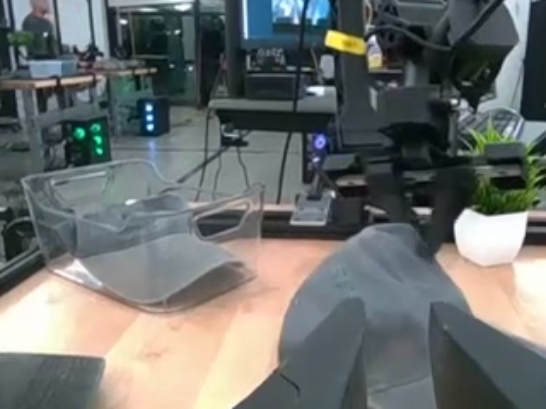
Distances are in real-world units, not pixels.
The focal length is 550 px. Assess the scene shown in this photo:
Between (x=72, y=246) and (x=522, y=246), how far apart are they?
569 mm

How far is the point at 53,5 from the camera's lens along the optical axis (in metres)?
4.637

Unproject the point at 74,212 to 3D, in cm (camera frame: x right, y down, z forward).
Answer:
(-20.5, 0.9, 60.4)

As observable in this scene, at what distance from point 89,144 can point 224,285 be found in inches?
150.02

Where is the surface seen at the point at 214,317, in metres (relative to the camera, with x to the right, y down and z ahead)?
(-0.056, 0.112, 0.552)

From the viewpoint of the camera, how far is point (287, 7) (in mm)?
1251

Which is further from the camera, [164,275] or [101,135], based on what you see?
[101,135]

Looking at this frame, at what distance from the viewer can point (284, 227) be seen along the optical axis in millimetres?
779

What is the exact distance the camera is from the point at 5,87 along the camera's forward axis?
3.491m

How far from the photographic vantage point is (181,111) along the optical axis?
194.75 inches

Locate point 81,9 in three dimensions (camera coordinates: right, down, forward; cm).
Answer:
(-156.0, -160.6, 480.0)

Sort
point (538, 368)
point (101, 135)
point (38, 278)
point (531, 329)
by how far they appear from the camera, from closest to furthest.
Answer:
point (538, 368)
point (531, 329)
point (38, 278)
point (101, 135)

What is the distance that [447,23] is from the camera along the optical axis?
45.9 centimetres

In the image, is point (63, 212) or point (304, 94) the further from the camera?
point (304, 94)

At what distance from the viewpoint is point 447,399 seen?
8.8 centimetres

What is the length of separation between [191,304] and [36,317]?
147 millimetres

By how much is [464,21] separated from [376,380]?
12.00 inches

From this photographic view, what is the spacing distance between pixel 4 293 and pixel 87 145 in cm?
372.9

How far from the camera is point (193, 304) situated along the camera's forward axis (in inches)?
22.95

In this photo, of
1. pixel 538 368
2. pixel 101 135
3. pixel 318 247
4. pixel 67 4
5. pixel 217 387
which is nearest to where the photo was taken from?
pixel 538 368

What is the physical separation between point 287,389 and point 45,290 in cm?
60.7

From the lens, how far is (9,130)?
3.794 meters
